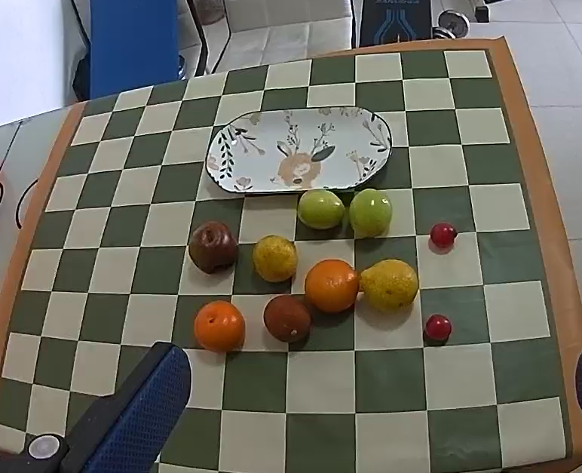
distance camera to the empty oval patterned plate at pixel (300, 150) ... 69 cm
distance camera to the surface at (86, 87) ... 135 cm
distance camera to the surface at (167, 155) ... 75 cm
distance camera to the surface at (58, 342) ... 62 cm
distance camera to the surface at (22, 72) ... 111 cm
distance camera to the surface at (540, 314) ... 49 cm
